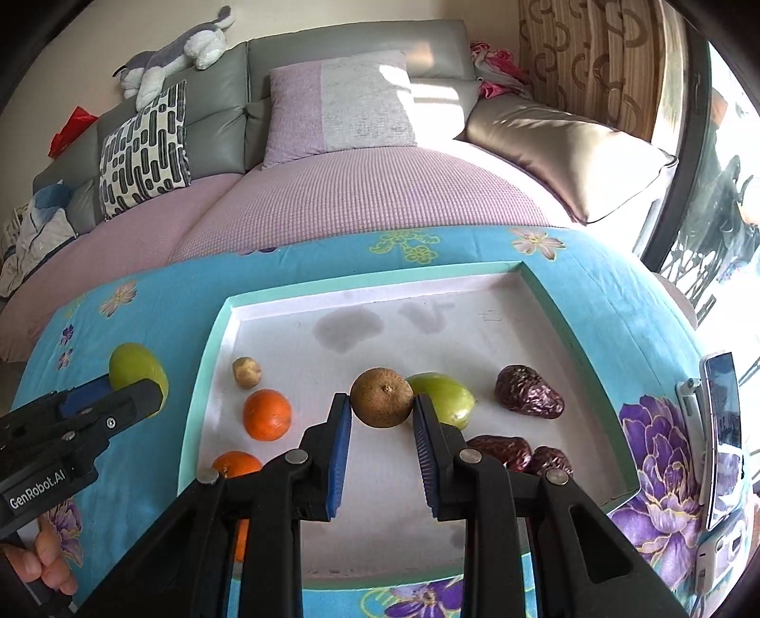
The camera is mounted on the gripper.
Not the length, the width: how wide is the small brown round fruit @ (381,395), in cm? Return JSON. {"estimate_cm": 2.4}
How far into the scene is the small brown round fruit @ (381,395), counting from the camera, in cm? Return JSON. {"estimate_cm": 11.1}
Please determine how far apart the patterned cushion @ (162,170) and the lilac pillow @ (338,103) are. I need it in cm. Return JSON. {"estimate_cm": 54.5}
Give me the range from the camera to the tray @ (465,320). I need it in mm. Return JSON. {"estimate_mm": 248}
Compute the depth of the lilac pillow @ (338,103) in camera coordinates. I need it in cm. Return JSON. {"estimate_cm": 54.8}
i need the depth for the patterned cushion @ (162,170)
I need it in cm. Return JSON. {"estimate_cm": 58.3}
